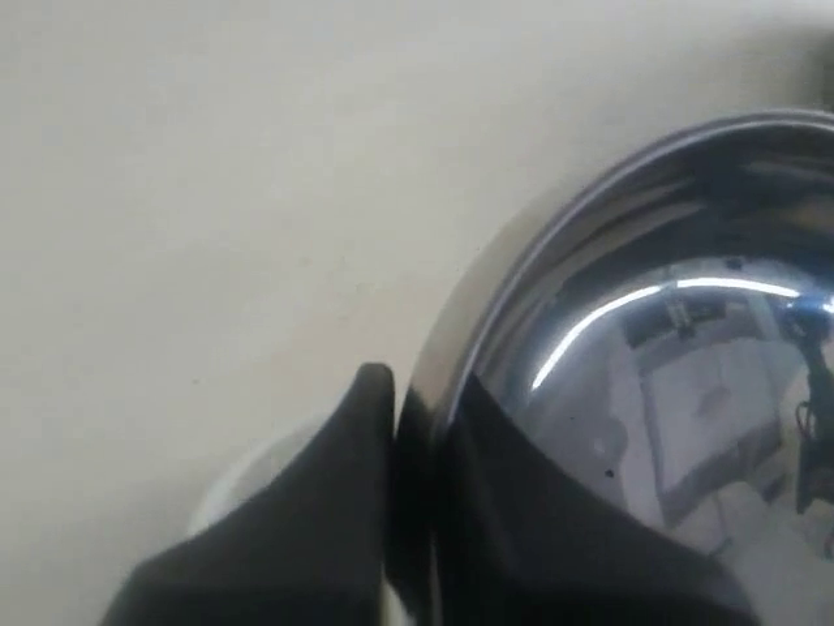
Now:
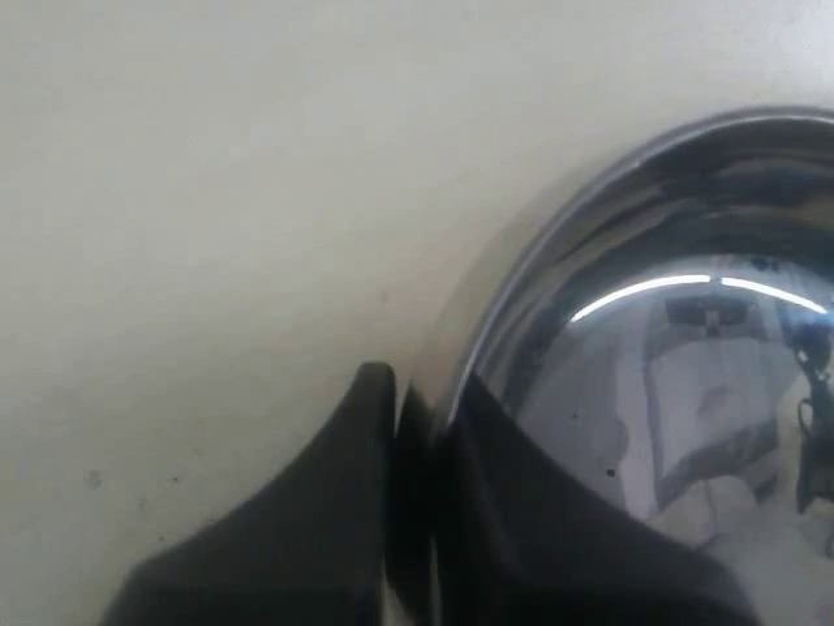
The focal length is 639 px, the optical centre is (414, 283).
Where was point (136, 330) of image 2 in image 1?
[317, 189]
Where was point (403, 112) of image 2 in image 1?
[448, 57]
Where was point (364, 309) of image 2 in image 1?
[436, 173]
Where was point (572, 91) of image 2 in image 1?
[550, 33]
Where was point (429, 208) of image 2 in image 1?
[468, 112]
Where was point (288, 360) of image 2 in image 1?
[397, 203]
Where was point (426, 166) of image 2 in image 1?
[464, 87]
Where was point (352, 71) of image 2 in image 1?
[417, 35]
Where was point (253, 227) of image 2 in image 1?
[371, 130]
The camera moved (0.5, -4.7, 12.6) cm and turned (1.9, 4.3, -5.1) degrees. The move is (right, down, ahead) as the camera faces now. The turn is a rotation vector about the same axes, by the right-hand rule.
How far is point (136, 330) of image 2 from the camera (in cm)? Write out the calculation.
Match in image 1: (317, 189)
Lens distortion: small
With the camera's turn undone = (317, 189) rotated by (-1.9, -4.3, 5.1) degrees = (276, 199)
Disparity in x = 276 − 136 = 140 px
Pixels from centre = 276 − 414 = -138 px
Depth = (focal length × move right − pixels from centre × move ahead) / disparity = (639 × 0.5 − (-138) × 12.6) / 140 = (319.5 − (-1738.8)) / 140 = 2058.3 / 140 = 14.7 cm
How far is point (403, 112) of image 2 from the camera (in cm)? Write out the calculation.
Match in image 1: (448, 57)
Lens distortion: small
With the camera's turn undone = (448, 57) rotated by (-1.9, -4.3, 5.1) degrees = (419, 83)
Disparity in y = 83 − 112 = -29 px
Pixels from centre = 83 − 283 = -200 px
Depth = (focal length × move down − pixels from centre × move ahead) / disparity = (639 × (-4.7) − (-200) × 12.6) / (-29) = (-3003.3 − (-2520)) / (-29) = -483.3 / (-29) = 16.7 cm
